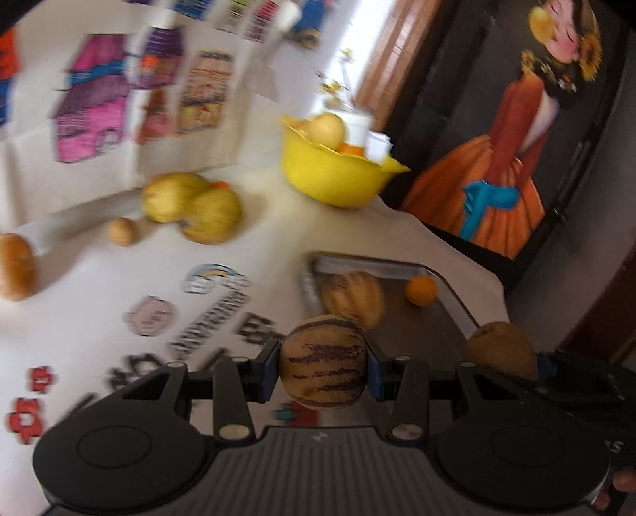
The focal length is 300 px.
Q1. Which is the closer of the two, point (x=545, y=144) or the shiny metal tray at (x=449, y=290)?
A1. the shiny metal tray at (x=449, y=290)

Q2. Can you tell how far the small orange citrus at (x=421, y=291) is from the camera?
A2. 30.8 cm

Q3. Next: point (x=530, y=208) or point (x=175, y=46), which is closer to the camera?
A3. point (x=175, y=46)

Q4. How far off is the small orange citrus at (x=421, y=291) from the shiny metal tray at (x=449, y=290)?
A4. 6.4 cm

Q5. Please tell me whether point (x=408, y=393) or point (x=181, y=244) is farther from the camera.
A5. point (x=181, y=244)

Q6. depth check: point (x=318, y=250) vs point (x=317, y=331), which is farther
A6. point (x=318, y=250)

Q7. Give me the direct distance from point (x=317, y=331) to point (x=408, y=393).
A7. 6.5 cm

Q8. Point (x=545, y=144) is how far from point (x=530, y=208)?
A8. 25.1 cm

